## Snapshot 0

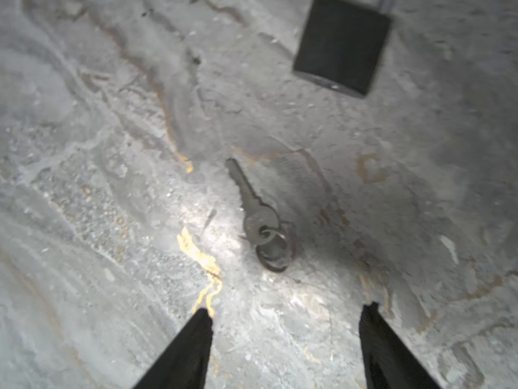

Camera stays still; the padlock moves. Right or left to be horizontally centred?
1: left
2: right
1
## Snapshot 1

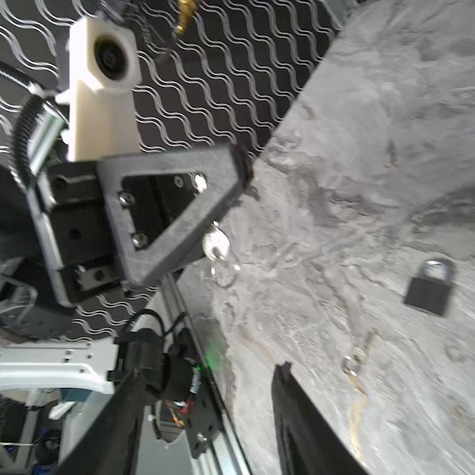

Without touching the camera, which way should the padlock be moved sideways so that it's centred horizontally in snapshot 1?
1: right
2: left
2
